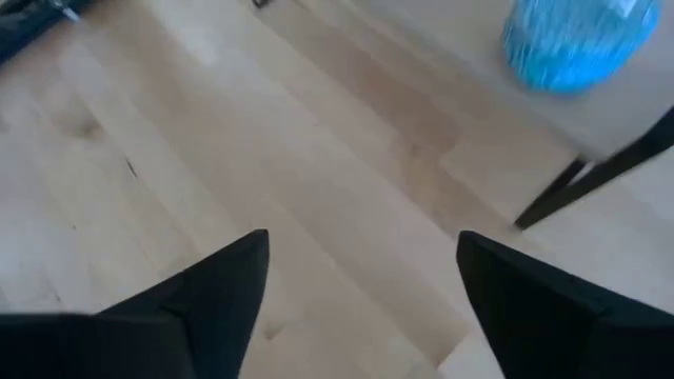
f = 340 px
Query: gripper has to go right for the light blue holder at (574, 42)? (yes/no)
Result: Yes.
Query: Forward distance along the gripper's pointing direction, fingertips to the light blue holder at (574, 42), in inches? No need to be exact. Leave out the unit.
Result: 3
